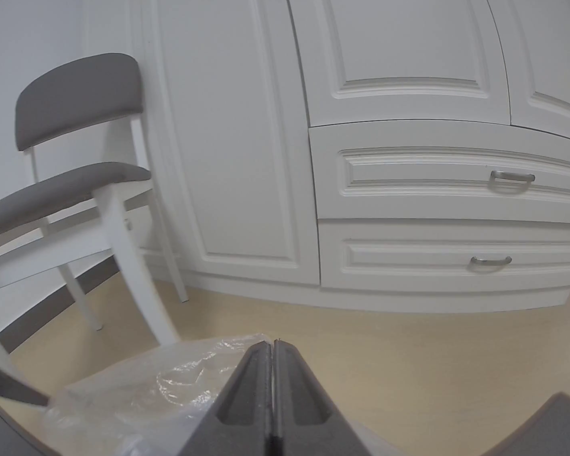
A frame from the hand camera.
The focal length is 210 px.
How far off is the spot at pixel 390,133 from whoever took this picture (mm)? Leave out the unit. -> 331
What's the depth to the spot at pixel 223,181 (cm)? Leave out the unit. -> 47.7
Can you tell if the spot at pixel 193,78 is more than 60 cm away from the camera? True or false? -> False
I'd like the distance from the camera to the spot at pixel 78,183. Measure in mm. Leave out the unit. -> 145
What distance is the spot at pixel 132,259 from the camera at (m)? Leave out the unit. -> 0.205
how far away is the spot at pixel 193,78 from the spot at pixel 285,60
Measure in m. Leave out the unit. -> 0.221
